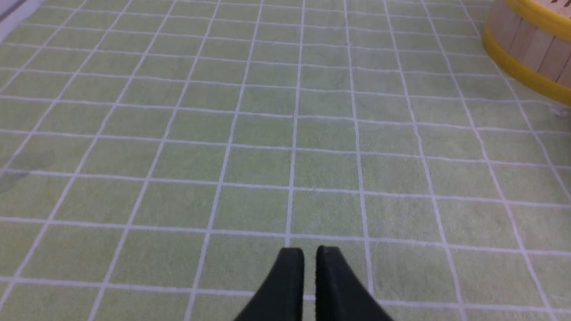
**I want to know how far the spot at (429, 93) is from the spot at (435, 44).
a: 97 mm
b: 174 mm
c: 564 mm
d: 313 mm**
a: 97 mm

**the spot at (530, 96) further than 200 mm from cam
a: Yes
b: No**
a: Yes

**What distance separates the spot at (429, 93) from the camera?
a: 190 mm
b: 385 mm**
b: 385 mm

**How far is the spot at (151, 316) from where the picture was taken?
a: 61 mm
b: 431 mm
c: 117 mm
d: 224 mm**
d: 224 mm

